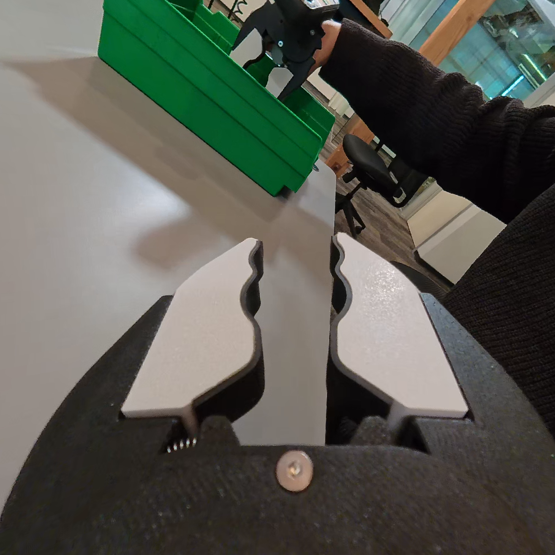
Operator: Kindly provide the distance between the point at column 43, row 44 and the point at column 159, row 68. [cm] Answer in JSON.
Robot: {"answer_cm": 10.7}
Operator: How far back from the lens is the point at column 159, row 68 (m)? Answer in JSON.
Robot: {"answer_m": 0.351}
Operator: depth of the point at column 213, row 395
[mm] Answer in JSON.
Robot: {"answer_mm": 68}
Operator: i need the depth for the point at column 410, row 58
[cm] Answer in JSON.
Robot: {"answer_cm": 38.4}
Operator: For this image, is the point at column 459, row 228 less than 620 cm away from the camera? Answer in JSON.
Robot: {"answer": true}
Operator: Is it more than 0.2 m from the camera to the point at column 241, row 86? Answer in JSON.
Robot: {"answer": true}
